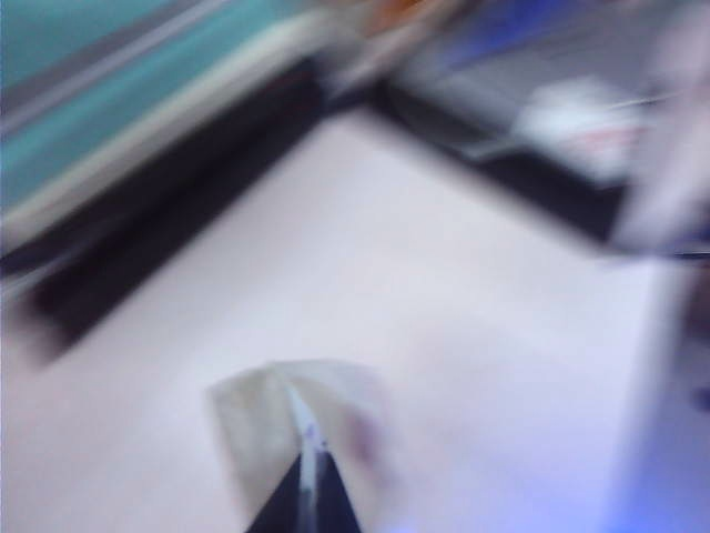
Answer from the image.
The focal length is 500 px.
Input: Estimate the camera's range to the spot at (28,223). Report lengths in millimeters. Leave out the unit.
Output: 259
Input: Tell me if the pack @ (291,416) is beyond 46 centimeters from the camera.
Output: no
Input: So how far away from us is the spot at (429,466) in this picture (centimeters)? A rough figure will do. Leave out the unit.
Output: 29
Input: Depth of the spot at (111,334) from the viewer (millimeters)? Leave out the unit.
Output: 299
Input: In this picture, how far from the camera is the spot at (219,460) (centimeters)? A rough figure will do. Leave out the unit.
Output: 27
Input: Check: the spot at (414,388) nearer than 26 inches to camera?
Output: yes
